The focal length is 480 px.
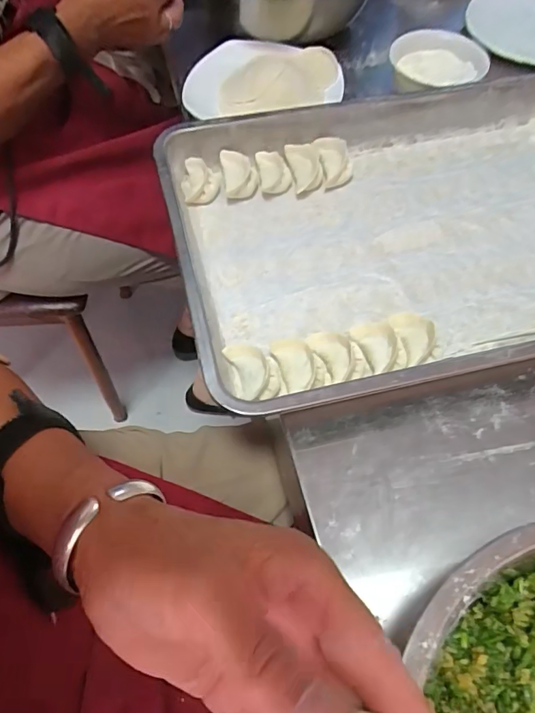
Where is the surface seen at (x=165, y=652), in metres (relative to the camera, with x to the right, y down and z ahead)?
(-0.040, 0.116, 0.174)

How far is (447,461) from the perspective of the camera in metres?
0.387

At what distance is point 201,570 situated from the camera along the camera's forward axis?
140mm

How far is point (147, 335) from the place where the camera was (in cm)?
123.3

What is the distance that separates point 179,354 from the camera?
1.103 metres

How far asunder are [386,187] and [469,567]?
0.431 metres

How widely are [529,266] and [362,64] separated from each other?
0.401 m

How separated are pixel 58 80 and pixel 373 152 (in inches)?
14.31

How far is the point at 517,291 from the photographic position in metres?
0.489

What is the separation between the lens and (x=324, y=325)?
0.451 metres

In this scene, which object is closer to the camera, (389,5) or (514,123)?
(514,123)

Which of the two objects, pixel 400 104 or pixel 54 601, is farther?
pixel 400 104

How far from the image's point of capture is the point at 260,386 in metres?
0.390

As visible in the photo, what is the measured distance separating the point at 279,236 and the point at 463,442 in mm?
271

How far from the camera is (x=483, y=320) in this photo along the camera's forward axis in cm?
46.6

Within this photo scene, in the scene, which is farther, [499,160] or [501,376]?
[499,160]

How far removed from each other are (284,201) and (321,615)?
1.510ft

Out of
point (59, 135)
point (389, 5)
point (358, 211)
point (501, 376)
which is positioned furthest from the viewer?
point (389, 5)

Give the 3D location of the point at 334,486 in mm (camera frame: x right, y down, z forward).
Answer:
(52, 103, 372)

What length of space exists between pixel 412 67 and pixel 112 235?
450mm

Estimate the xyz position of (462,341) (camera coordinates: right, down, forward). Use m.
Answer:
(0.174, -0.011, 0.448)

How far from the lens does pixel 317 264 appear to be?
49.5 cm

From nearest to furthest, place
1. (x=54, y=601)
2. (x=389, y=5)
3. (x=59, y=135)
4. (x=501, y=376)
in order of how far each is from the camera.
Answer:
(x=54, y=601), (x=501, y=376), (x=59, y=135), (x=389, y=5)
